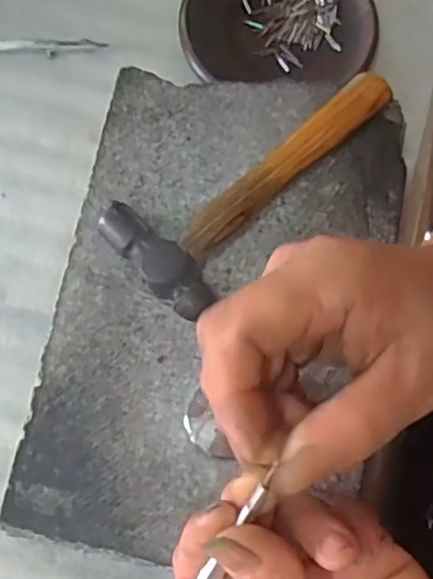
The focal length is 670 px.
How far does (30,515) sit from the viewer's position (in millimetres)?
277

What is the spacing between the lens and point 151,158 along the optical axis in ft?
1.091

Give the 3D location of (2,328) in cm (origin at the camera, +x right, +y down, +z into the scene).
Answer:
(-11.5, 2.2, 35.6)

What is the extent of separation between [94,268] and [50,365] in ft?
0.163

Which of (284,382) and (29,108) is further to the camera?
(29,108)

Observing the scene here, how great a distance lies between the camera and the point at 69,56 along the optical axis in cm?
40.9

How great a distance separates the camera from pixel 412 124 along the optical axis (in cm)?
40.6

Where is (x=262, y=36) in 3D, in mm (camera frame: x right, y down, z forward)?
(27, -151, 419)

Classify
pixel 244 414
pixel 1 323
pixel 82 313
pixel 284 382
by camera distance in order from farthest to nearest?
pixel 1 323, pixel 82 313, pixel 284 382, pixel 244 414

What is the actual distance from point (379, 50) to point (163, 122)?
15.9cm

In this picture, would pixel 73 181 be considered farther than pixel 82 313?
Yes

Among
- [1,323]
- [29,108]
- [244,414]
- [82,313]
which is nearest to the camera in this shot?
[244,414]

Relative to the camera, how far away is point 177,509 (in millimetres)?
283

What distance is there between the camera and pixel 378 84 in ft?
1.100

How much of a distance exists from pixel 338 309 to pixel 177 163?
15.8 cm

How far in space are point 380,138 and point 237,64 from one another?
111 millimetres

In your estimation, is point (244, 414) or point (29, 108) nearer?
point (244, 414)

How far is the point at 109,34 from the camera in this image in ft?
1.363

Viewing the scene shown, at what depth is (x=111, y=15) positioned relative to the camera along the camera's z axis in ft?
1.382

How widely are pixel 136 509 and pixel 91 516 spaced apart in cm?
1.9

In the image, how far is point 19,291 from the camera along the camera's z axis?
0.363 meters

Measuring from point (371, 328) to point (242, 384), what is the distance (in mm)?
46

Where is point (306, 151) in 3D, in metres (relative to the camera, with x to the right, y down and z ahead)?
(0.042, -0.064, 0.323)
